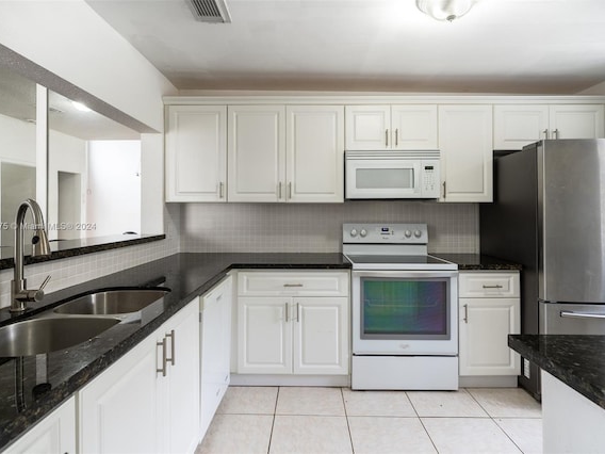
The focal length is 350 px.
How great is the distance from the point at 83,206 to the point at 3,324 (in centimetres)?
345

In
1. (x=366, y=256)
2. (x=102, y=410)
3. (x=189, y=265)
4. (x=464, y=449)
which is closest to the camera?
(x=102, y=410)

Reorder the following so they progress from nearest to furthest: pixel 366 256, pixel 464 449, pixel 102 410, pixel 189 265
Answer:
1. pixel 102 410
2. pixel 464 449
3. pixel 189 265
4. pixel 366 256

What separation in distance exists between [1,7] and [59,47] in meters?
0.30

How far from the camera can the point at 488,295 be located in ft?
8.23

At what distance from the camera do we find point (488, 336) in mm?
2508

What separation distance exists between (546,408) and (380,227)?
2.16 metres

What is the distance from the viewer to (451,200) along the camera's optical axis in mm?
2789

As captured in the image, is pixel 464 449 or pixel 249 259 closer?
pixel 464 449

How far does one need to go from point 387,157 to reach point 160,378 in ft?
7.00

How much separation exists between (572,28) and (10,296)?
319 cm

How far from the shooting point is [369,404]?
91.0 inches

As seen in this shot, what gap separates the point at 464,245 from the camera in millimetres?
3128

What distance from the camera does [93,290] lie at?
1640 millimetres

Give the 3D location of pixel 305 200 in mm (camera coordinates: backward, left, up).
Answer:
(-2793, -21, 208)

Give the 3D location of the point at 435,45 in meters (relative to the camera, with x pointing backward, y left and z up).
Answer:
(-2.28, -0.86, 1.18)

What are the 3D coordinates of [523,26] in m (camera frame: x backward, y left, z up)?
(-2.05, -1.29, 1.17)

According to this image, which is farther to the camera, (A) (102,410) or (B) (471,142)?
(B) (471,142)

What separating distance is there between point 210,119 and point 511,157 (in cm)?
231

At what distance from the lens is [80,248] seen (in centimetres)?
178

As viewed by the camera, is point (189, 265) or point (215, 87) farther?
point (215, 87)

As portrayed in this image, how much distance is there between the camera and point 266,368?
2.52 m

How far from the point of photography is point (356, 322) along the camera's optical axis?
97.0 inches
